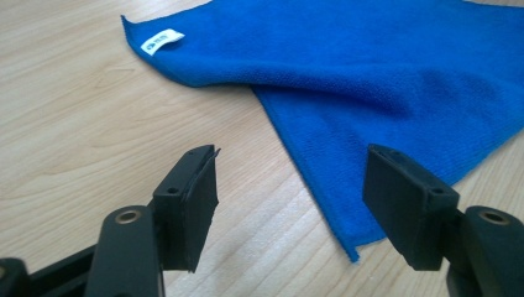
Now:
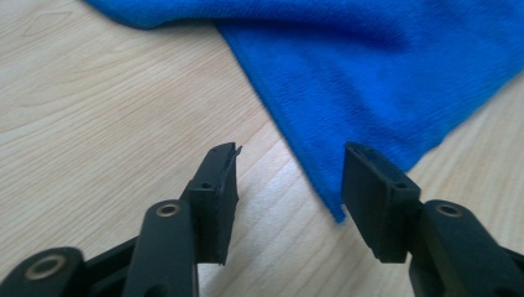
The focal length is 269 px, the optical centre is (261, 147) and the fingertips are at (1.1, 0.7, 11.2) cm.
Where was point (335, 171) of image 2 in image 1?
[350, 218]
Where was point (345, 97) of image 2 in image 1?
[358, 155]
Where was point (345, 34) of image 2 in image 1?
[359, 102]
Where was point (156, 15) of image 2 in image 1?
[205, 78]
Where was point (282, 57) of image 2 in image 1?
[307, 118]
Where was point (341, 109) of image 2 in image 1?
[355, 165]
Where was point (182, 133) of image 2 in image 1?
[223, 177]
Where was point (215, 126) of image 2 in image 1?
[250, 174]
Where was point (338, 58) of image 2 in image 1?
[352, 122]
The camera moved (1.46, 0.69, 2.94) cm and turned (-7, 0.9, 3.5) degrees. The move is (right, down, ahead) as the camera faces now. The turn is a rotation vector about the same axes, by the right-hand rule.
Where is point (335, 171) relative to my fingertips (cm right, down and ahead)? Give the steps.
Match in image 1: (350, 218)
Lens distortion: small, but there's too little parallax to triangulate reliably
Depth ≈ 12.3 cm
Right of the camera = (x − centre x) × depth ÷ focal length = (335 − 261) × 12.3 ÷ 269 = 3.4 cm
Down from the camera = (y − centre y) × depth ÷ focal length = (171 − 147) × 12.3 ÷ 269 = 1.1 cm
Offset = (right, down, depth) − fingertips = (3.4, 1.1, 12.3) − (1.1, 0.7, 11.2) = (2.3, 0.4, 1.1) cm
Between the fingers? maybe
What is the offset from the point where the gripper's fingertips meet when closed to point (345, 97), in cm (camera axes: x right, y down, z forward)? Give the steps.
Match in image 1: (358, 155)
Lens distortion: small
Corrected for the turn = (358, 155) rotated by (7, -0.9, -3.5) degrees = (353, 116)
Disparity in y = 116 − 97 = 19 px
Pixels from centre = 116 − 147 = -31 px
Depth = (focal length × move down − pixels from centre × move ahead) ÷ disparity = (269 × 0.69 − (-31) × 2.94) ÷ 19 = (185.61 − (-91.14)) ÷ 19 = 276.75 ÷ 19 = 14.6 cm
Right of the camera = (x − centre x) × depth ÷ focal length = (345 − 261) × 14.6 ÷ 269 = 4.6 cm
Down from the camera = (y − centre y) × depth ÷ focal length = (97 − 147) × 14.6 ÷ 269 = -2.7 cm
Offset = (right, down, depth) − fingertips = (4.6, -2.7, 14.6) − (1.1, 0.7, 11.2) = (3.5, -3.4, 3.4) cm
Between the fingers? no
